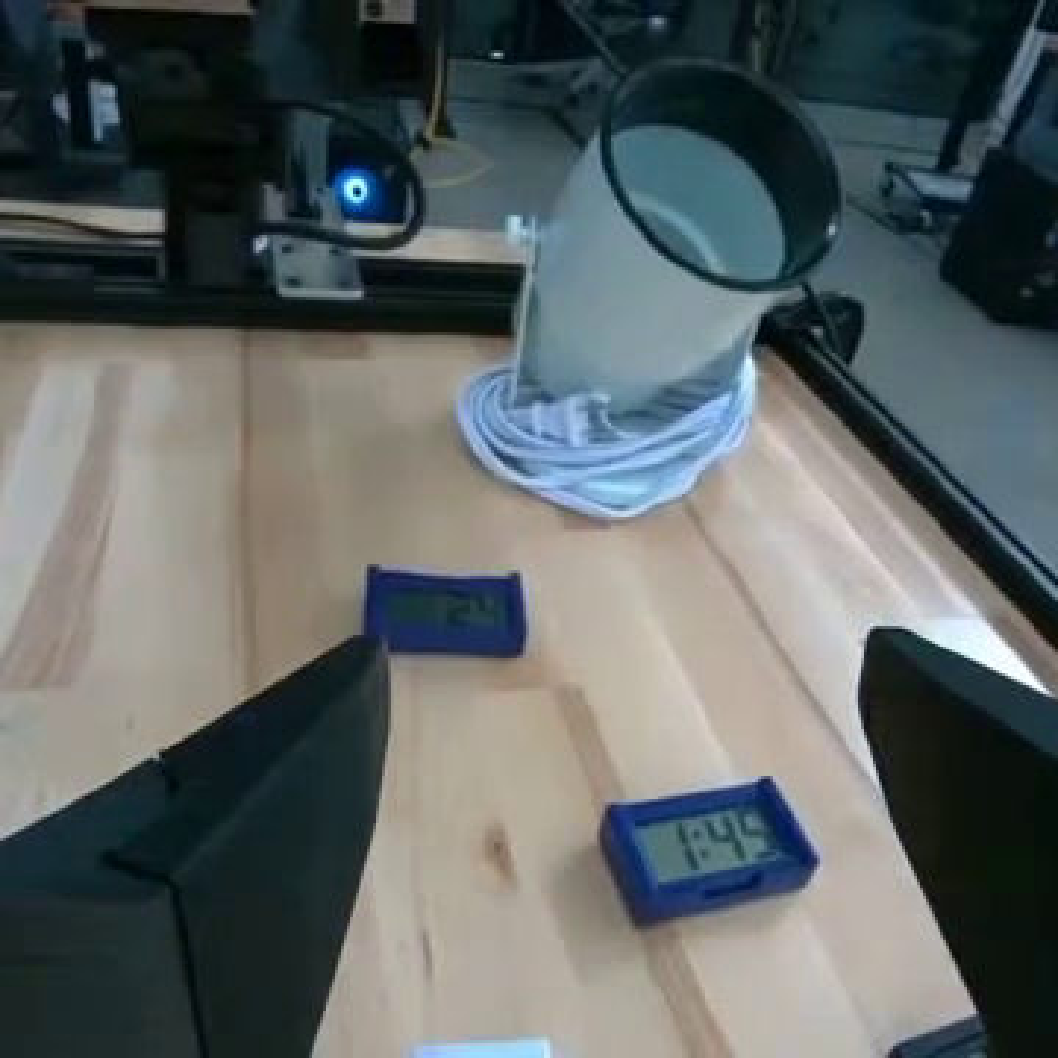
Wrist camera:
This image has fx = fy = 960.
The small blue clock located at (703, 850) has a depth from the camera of 30 cm.
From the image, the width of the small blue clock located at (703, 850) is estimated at 3 cm.
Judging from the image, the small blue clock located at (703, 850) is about 6 cm long.
